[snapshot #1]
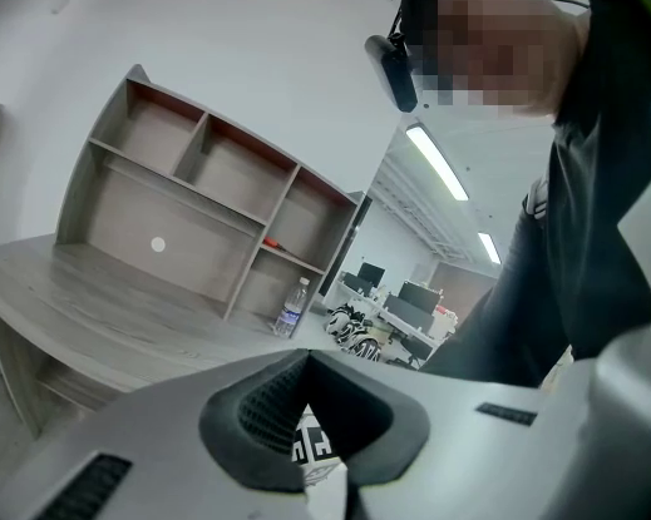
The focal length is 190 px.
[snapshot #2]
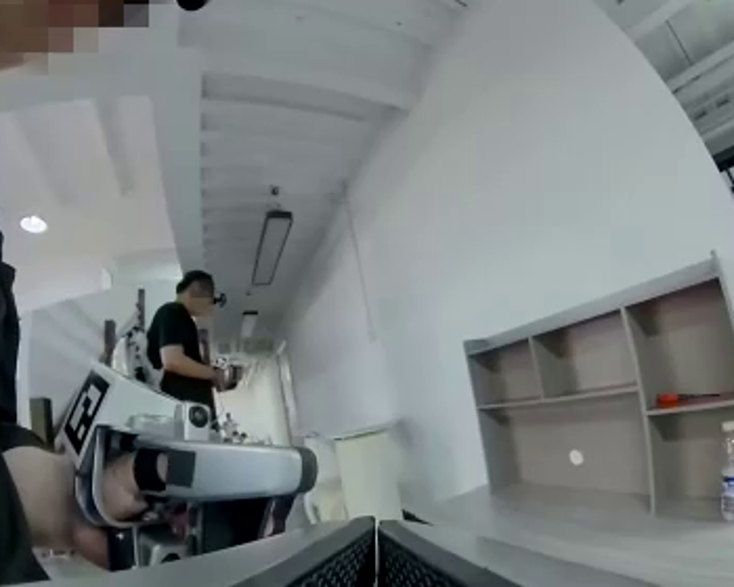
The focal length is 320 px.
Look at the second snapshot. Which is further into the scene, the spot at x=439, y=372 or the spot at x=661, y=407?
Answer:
the spot at x=439, y=372
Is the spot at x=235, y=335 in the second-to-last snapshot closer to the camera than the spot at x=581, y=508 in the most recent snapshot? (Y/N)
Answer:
Y
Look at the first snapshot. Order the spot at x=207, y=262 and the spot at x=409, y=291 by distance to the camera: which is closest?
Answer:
the spot at x=207, y=262
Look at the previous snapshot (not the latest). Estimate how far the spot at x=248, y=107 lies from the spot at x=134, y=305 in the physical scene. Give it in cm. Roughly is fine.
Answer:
roughly 70 centimeters
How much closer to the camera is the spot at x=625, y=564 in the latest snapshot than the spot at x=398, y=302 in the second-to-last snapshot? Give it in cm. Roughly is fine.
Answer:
235 centimeters
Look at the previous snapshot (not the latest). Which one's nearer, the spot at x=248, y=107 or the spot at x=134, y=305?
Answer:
the spot at x=134, y=305
